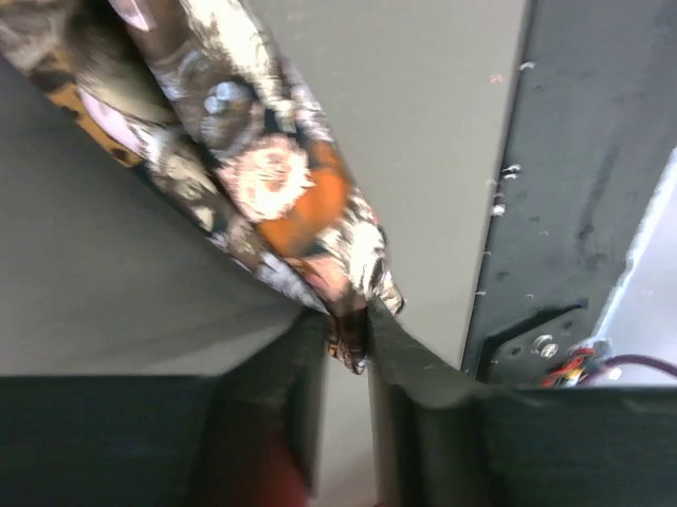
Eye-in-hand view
Should the TCP slide left or right to align with the fabric at <180, 85>? -> Left
